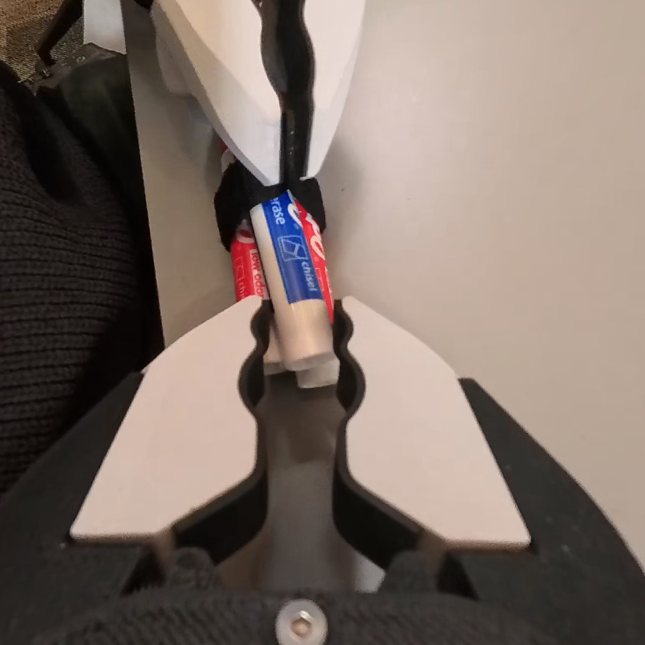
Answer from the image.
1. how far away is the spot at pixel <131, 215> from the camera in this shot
About 24.1 cm.
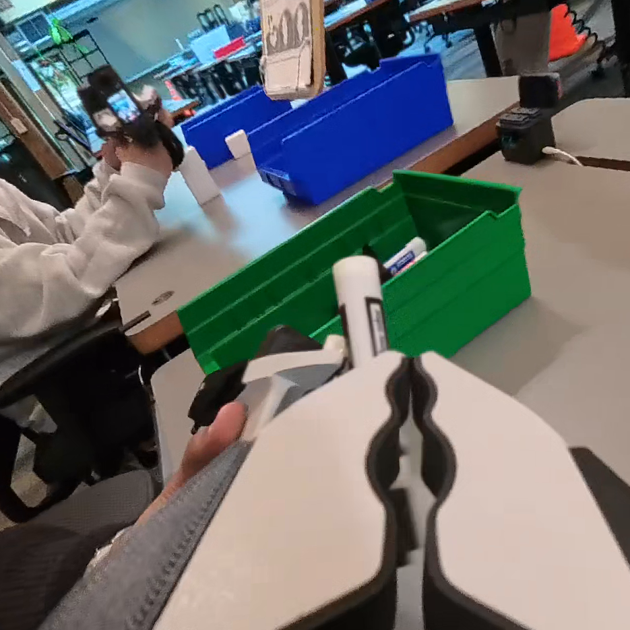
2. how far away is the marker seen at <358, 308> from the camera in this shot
About 18.5 cm.
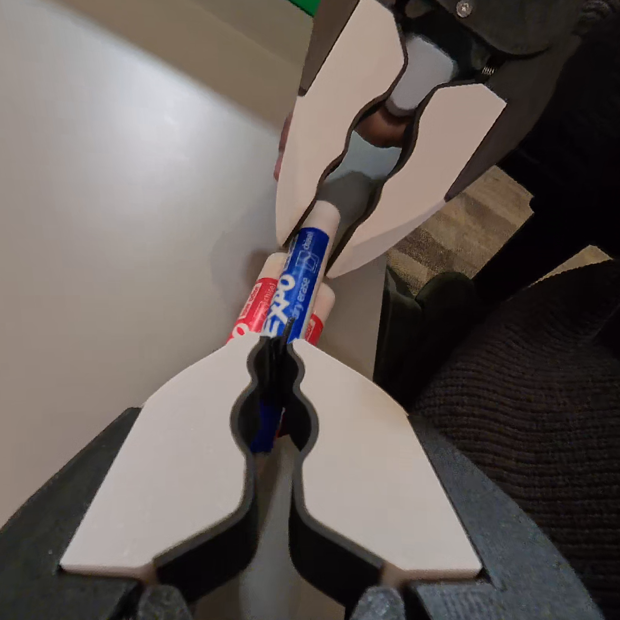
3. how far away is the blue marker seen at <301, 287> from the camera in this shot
About 17.0 cm.
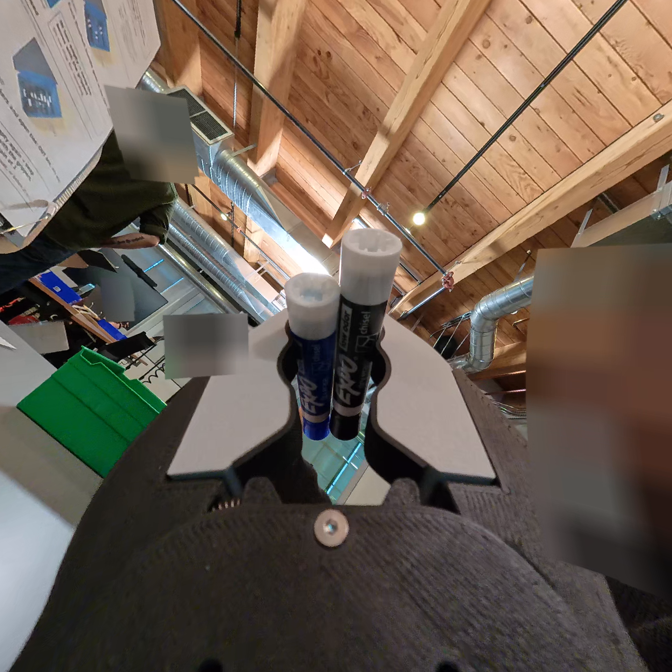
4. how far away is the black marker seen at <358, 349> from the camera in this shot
About 11.0 cm.
